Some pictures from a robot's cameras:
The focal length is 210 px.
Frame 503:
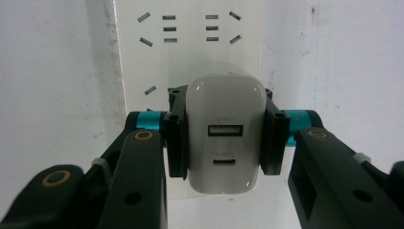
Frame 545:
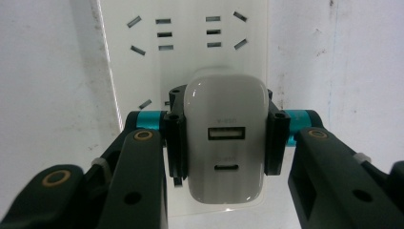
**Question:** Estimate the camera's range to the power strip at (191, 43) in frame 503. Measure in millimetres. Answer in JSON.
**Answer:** {"result_mm": 125}

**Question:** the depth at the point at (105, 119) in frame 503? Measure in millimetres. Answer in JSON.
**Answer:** {"result_mm": 156}

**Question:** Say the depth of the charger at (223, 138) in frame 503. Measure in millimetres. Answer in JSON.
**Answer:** {"result_mm": 85}

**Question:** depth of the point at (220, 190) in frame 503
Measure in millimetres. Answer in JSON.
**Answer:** {"result_mm": 95}

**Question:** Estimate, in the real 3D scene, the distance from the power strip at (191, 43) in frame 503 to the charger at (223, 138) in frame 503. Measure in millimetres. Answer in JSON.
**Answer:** {"result_mm": 68}

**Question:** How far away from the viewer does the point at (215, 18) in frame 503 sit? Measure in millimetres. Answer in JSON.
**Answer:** {"result_mm": 124}

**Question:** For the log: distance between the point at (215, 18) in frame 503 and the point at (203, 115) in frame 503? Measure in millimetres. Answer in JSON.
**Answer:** {"result_mm": 71}

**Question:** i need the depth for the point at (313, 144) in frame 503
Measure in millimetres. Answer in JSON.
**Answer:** {"result_mm": 66}

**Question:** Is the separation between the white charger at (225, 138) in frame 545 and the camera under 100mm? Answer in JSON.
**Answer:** {"result": true}

